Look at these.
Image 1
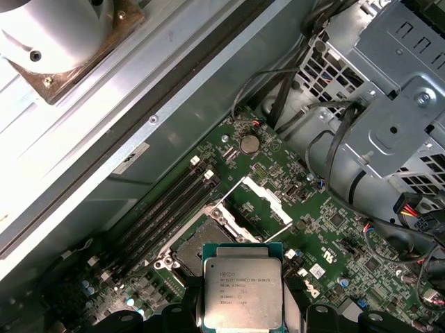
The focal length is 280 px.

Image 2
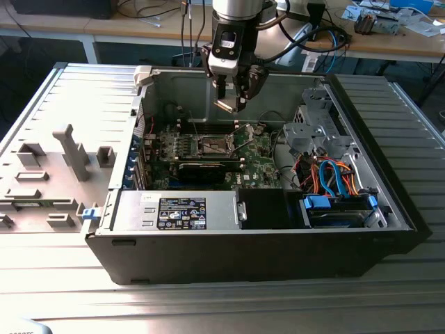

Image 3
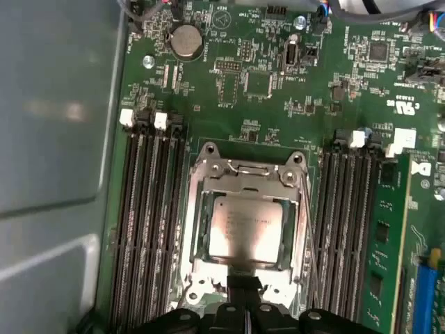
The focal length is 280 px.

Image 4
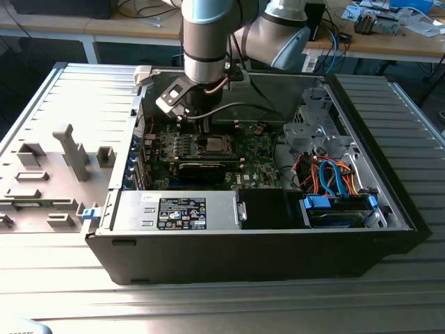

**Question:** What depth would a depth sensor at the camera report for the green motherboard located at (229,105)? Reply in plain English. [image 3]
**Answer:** It's about 6.9 inches away.

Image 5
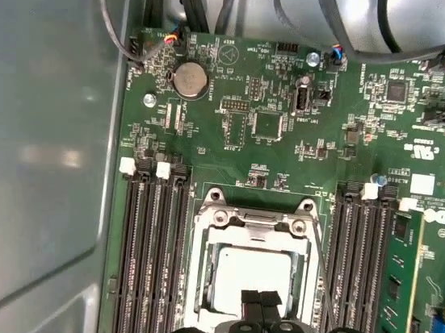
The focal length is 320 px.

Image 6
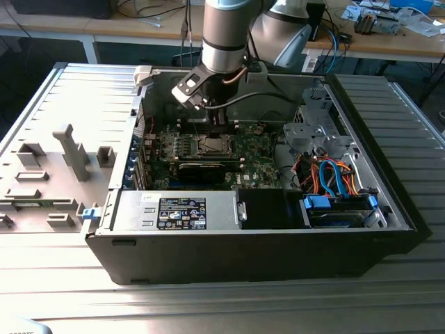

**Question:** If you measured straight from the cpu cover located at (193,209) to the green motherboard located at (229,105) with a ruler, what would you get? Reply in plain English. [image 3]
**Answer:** My estimate is 2.8 inches.

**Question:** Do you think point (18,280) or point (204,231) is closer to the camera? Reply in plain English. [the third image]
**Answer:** I'd say point (18,280).

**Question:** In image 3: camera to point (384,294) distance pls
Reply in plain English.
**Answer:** Somewhere near 5.8 inches.

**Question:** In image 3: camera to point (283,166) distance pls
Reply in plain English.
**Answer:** Looks like 6.7 inches.

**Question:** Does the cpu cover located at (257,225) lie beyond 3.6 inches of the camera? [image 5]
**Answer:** yes

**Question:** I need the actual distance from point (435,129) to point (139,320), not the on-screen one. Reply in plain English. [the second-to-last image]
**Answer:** About 8.4 inches apart.

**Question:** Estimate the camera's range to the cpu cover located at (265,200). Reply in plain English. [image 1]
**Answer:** 11.6 inches or so.

